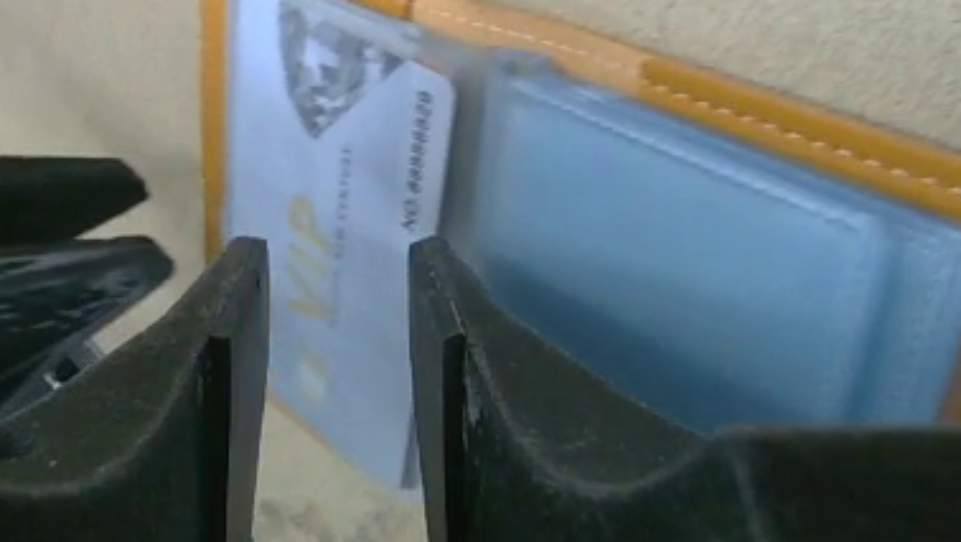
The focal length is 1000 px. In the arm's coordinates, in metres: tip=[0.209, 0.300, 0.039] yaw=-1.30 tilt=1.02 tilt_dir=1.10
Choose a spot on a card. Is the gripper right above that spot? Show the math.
Card: at (336, 118)
Where the gripper would land: (428, 227)
Error right in the picture ≈ -0.021 m
Error up in the picture ≈ 0.014 m
Picture right, in the arm's axes = (cos(yaw), sin(yaw)) = (cos(-1.30), sin(-1.30)) = (0.267, -0.964)
Picture up, in the arm's axes = (-sin(yaw), cos(yaw)) = (0.964, 0.267)
Move = error right × picture right + error up × picture up = -0.021 × (0.267, -0.964) + 0.014 × (0.964, 0.267) = (0.008, 0.024) m
Target = tip + move = (0.209, 0.300) + (0.008, 0.024) = (0.217, 0.324) m
Length of the move = √(0.008² + 0.024²) = 0.025 m
Lined up (within 0.02 m)? 0.025 ≥ 0.02, so no
